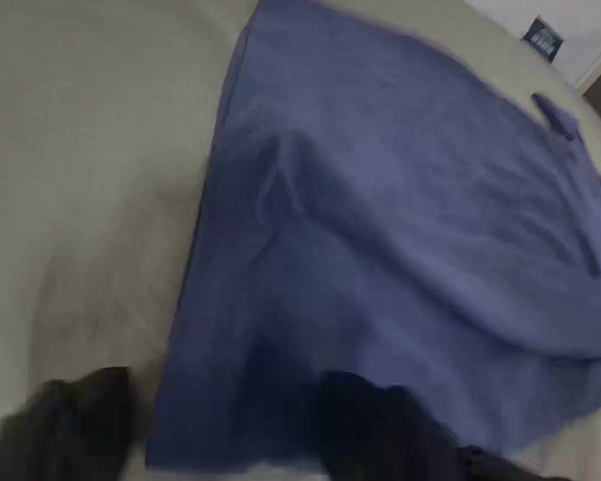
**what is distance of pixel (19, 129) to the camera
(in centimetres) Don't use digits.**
twelve centimetres

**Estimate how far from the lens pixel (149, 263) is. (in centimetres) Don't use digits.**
twelve centimetres

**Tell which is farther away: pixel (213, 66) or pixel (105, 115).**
pixel (213, 66)

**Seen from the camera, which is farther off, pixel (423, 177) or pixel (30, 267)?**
pixel (423, 177)

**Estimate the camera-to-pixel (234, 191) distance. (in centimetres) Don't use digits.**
fifteen centimetres

